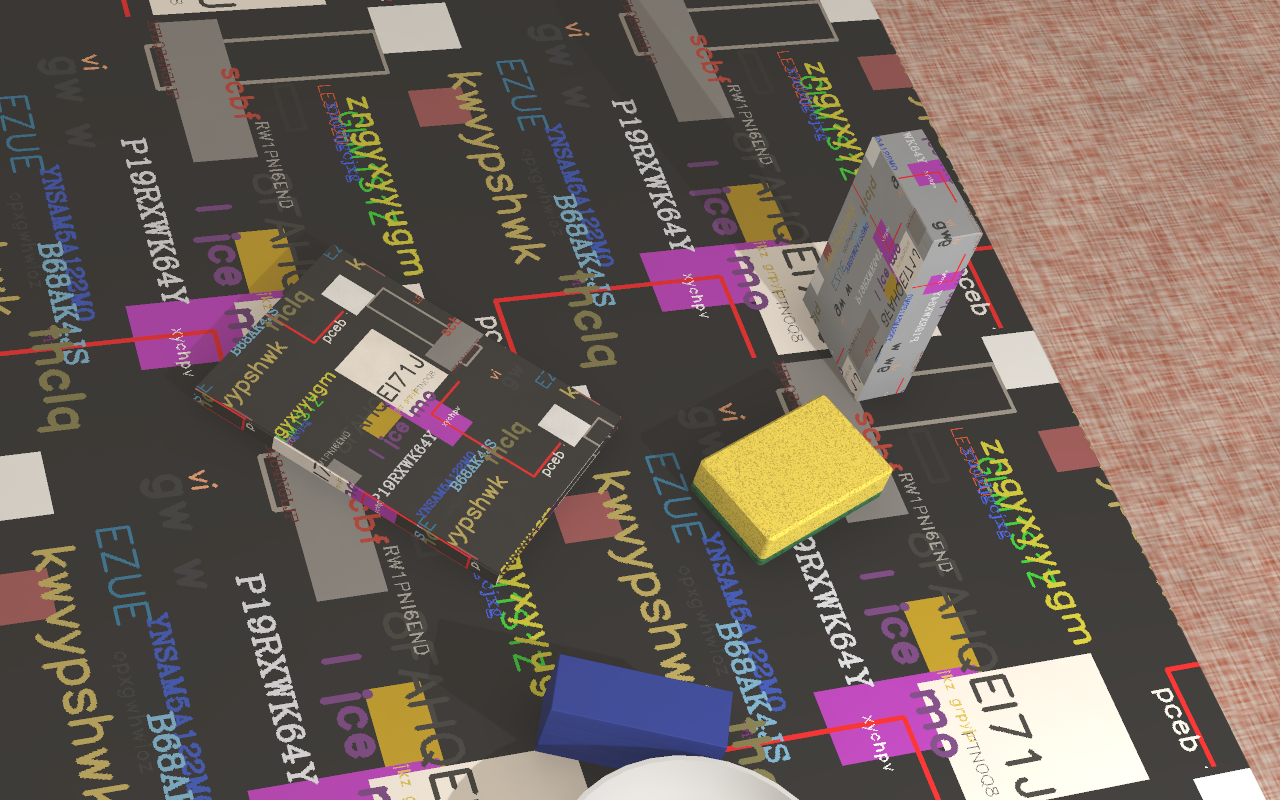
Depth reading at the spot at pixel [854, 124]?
Roughly 186 cm.
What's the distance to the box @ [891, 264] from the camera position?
Close to 162 cm.
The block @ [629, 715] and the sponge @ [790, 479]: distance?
Approximately 23 cm.
